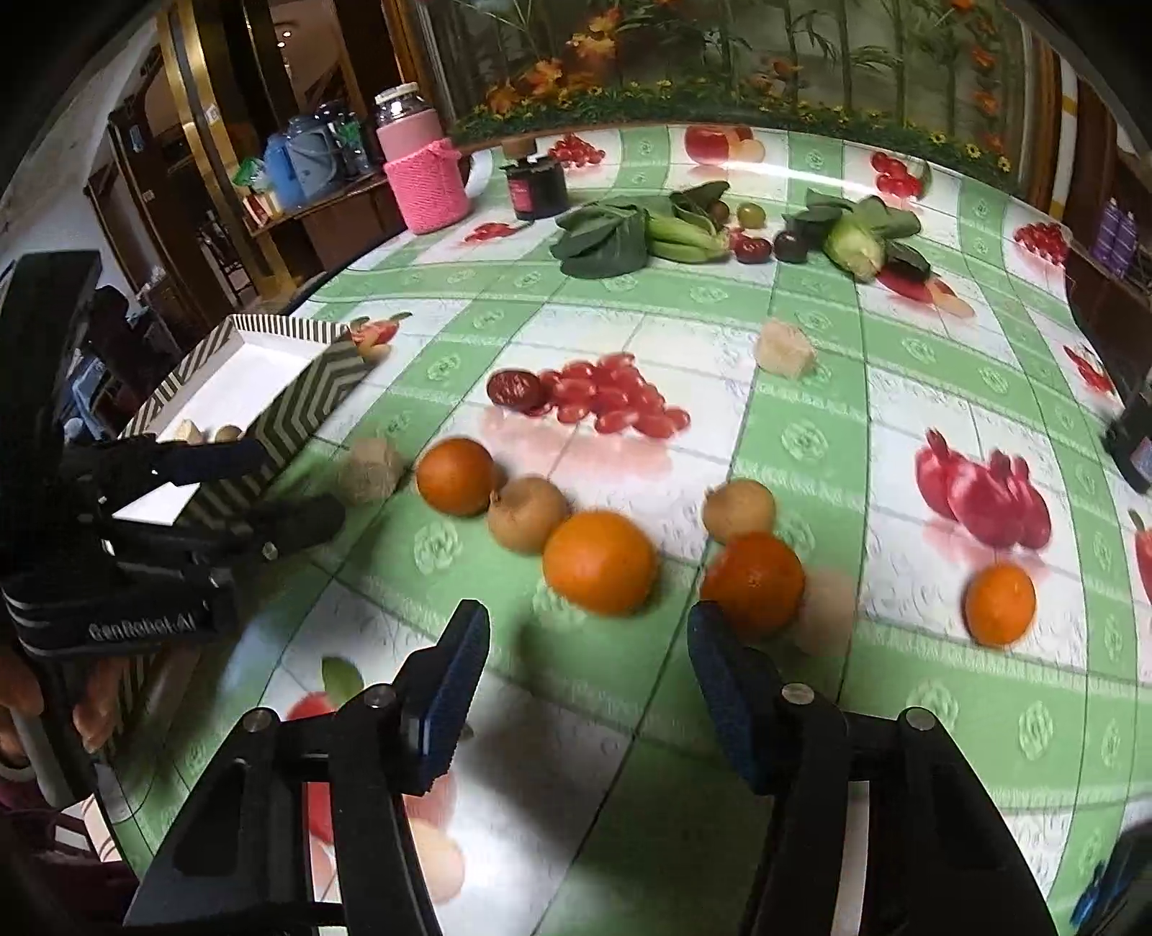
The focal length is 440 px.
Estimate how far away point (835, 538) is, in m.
0.144
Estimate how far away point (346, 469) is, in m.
0.170
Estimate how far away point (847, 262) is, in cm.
23.8
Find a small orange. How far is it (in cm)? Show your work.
Location: (458, 476)
Edges: (438, 510), (477, 442)
Size in pixels = √((477 − 438)² + (510 − 442)²) = 78 px
Physical size ≈ 2.9 cm
Distance from the camera = focal length × physical size ÷ size in pixels = 440 × 2.9 ÷ 78 = 16.4 cm
